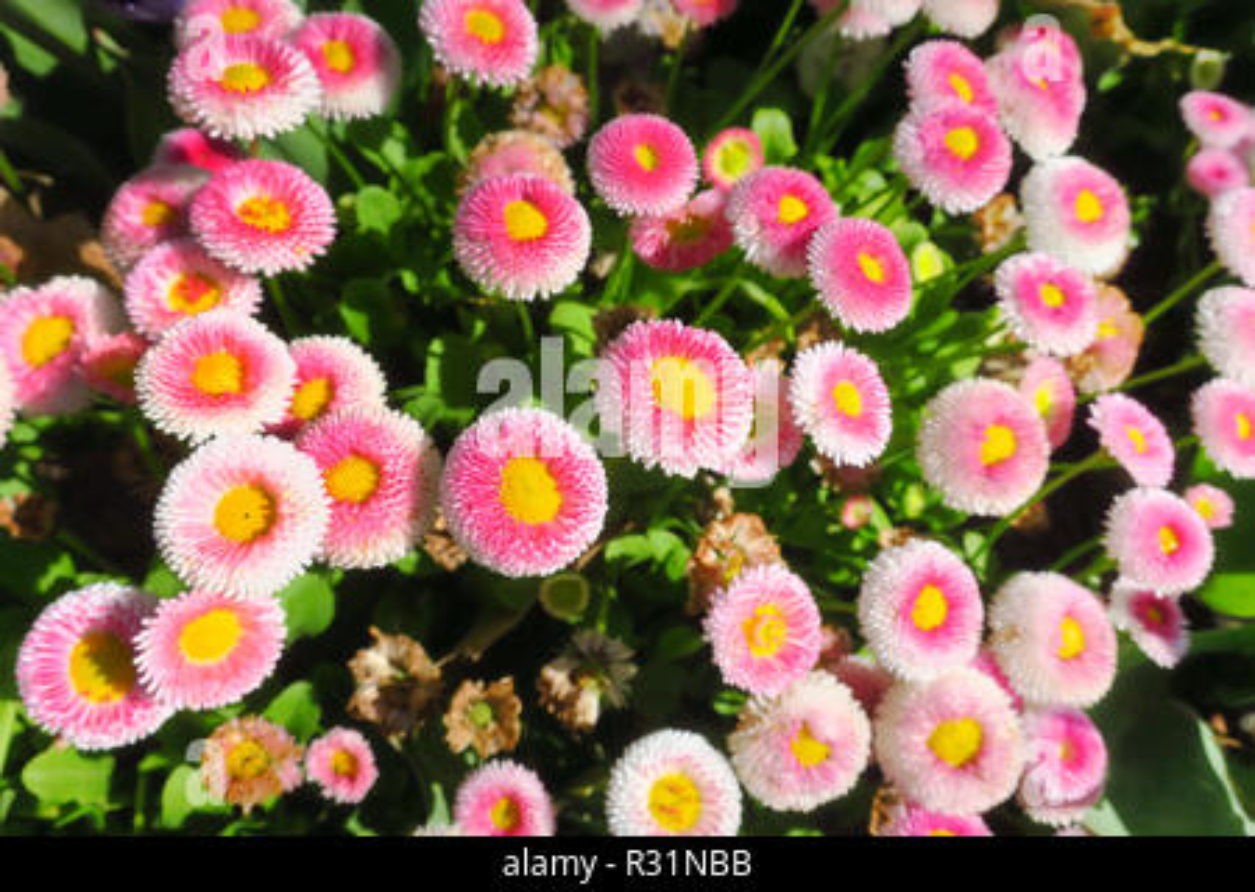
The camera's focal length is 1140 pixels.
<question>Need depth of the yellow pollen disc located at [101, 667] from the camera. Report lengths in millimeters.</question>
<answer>262 millimeters.</answer>
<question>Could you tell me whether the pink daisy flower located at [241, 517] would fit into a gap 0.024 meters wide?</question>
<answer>No.</answer>
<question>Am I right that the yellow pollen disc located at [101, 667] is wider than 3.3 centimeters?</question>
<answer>No.</answer>
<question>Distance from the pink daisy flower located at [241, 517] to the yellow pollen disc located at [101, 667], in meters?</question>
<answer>0.052 meters.</answer>
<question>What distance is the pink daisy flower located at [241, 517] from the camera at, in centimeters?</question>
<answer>25.0 centimeters.</answer>
